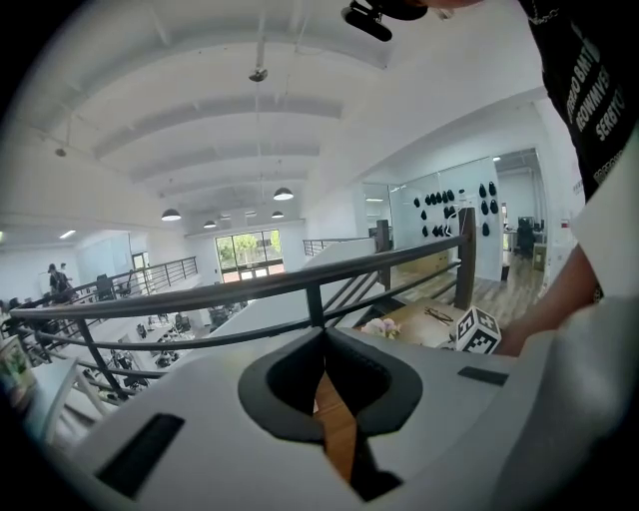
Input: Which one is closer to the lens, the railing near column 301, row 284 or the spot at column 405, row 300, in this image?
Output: railing near column 301, row 284
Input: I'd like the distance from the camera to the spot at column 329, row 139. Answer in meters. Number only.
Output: 3.28
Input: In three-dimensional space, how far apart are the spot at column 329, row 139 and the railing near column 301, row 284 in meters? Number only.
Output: 4.09
